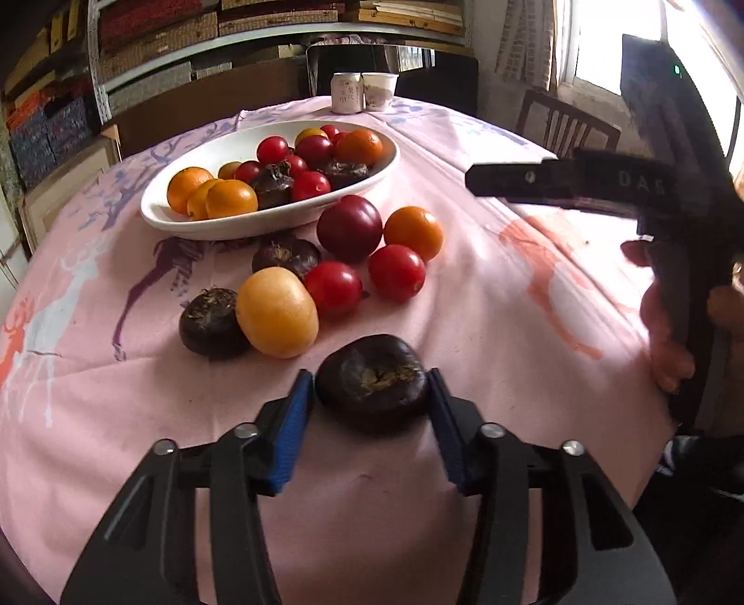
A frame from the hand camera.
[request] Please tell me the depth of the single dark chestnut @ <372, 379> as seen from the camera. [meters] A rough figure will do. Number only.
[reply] 0.11
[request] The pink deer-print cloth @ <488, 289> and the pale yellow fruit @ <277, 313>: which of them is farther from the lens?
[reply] pink deer-print cloth
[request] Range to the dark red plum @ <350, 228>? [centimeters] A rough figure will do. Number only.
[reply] 16
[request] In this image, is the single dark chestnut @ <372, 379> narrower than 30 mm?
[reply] No
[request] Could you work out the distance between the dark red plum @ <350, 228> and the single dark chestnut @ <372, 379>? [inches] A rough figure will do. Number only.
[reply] 4
